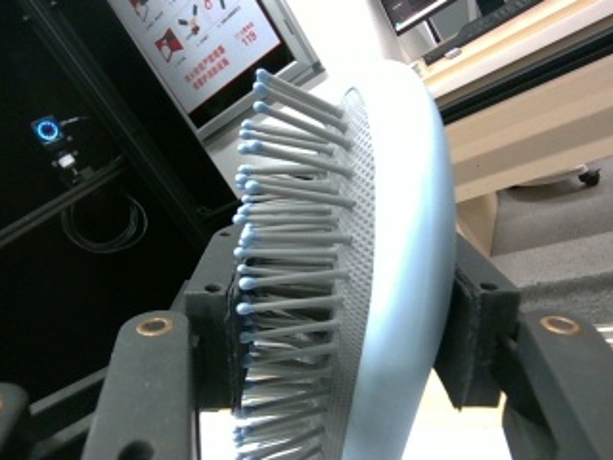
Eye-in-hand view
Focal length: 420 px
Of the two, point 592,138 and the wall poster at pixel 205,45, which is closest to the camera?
Should be point 592,138.

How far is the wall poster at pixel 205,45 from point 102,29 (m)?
~0.336 metres

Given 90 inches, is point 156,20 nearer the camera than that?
Yep.

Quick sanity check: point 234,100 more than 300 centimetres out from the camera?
Nope.

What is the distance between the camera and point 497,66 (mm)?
Estimated at 1034 millimetres.

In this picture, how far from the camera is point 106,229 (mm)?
Maybe 1390 millimetres.

